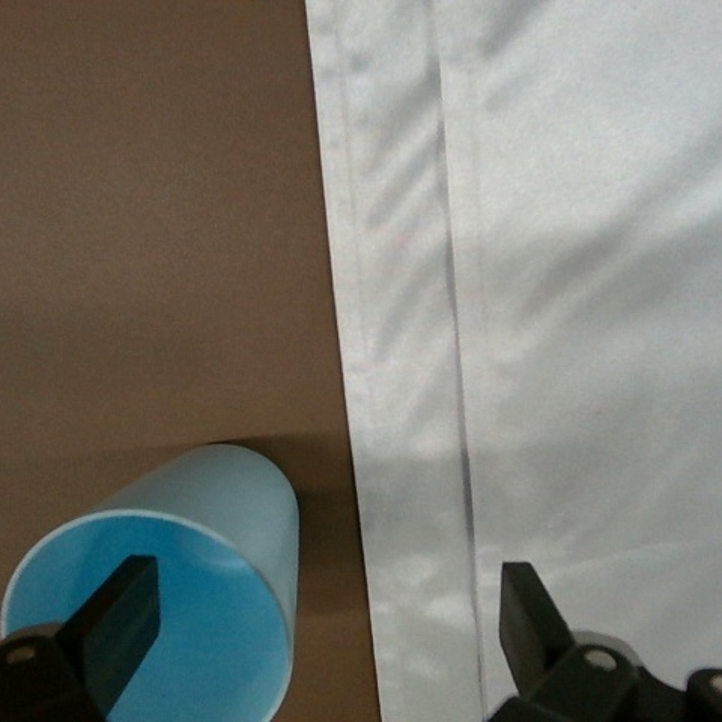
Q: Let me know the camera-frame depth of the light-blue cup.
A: 153 millimetres
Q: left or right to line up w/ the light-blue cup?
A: left
